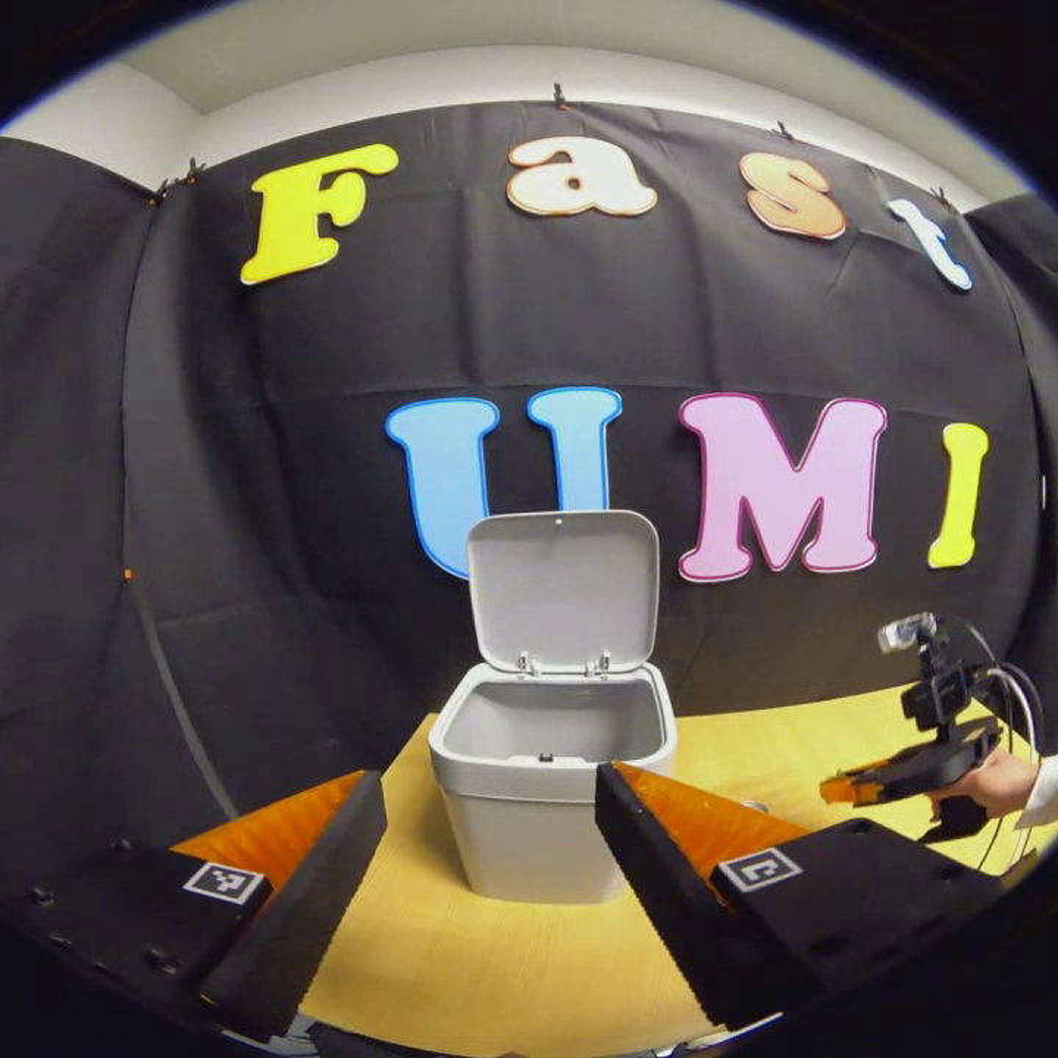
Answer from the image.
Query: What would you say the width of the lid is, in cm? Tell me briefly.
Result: I'd say 19.5 centimeters.
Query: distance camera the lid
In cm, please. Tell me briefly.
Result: Around 46.5 centimeters.
